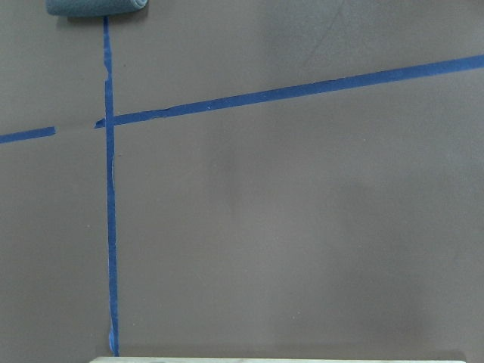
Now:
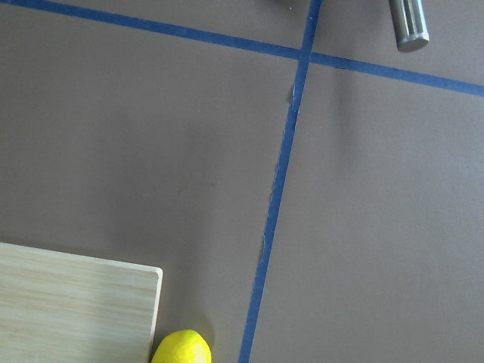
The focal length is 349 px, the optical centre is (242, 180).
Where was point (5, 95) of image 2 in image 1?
[226, 199]
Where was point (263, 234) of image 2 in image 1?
out of view
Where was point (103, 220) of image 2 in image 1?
[368, 311]
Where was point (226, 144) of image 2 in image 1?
out of view
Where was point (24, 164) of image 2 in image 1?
[263, 266]
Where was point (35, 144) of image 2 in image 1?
[269, 241]
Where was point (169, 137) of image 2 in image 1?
[419, 195]
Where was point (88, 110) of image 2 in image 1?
[315, 190]
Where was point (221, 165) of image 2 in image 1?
out of view
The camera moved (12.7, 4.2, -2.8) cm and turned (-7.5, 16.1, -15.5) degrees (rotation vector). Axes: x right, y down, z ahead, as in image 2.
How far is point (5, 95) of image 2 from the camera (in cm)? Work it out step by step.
Match in image 1: (226, 199)
Lens distortion: small
Corrected for the turn = (226, 199) rotated by (7.5, -16.1, 15.5) degrees = (126, 134)
Parallax in x = 126 − 5 = 121 px
Pixels from centre = 126 − 242 = -116 px
Depth = (focal length × move right − pixels from centre × move ahead) / parallax = (349 × 12.7 − (-116) × (-2.8)) / 121 = (4432.3 − 324.8) / 121 = 4107.5 / 121 = 33.9 cm
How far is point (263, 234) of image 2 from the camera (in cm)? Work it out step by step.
Match in image 1: out of view, so can't triangulate
Depth ≈ 33.9 cm
